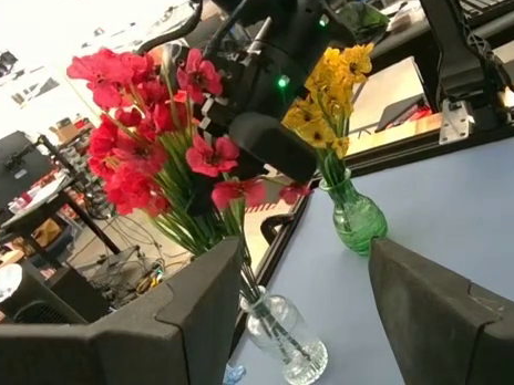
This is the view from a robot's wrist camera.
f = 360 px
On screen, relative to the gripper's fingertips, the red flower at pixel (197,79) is higher.
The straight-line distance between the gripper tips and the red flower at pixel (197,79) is 178 millimetres.
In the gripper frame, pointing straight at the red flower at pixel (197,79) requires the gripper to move up.
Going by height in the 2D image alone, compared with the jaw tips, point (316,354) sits lower.
